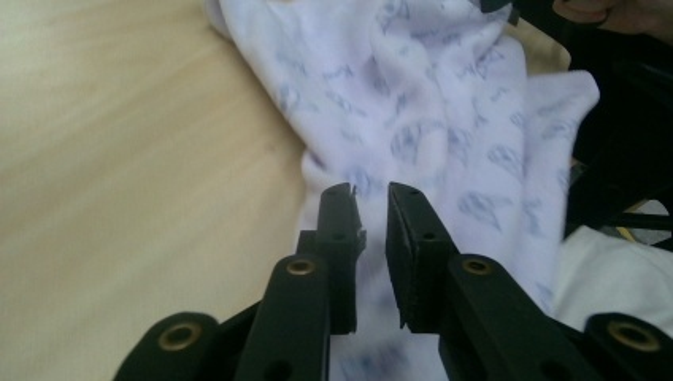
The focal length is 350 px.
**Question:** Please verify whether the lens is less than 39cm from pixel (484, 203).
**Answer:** yes

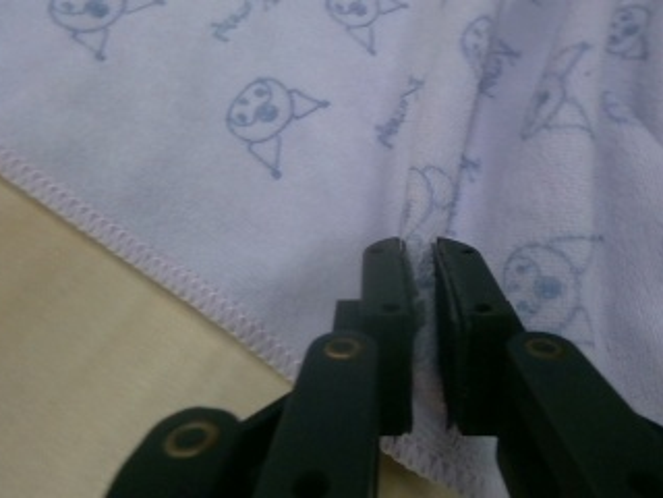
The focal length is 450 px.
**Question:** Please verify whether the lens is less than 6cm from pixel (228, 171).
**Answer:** no

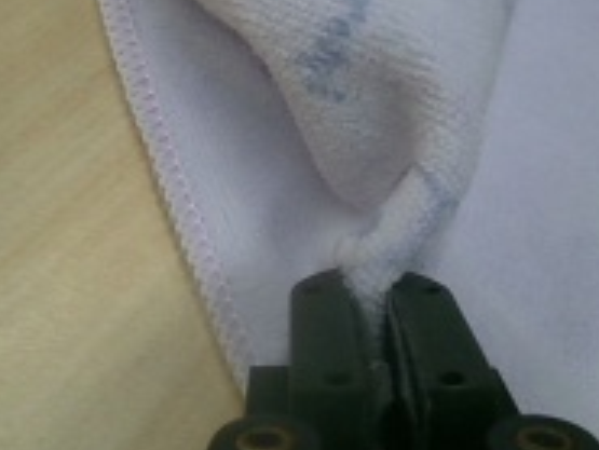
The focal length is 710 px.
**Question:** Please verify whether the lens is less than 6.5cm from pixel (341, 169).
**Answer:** no

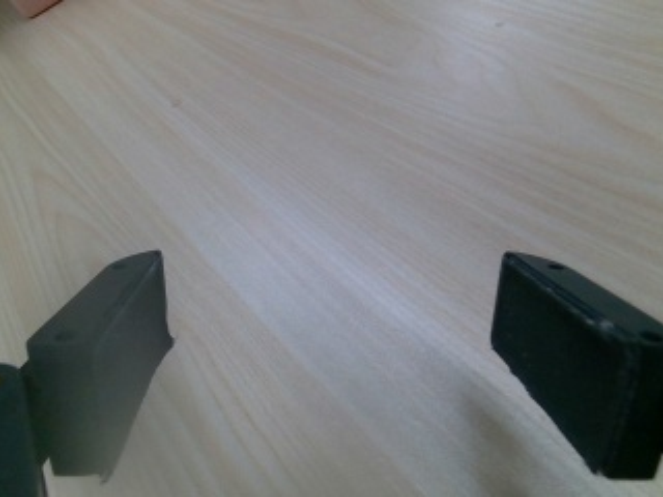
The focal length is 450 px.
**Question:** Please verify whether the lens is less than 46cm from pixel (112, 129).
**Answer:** yes

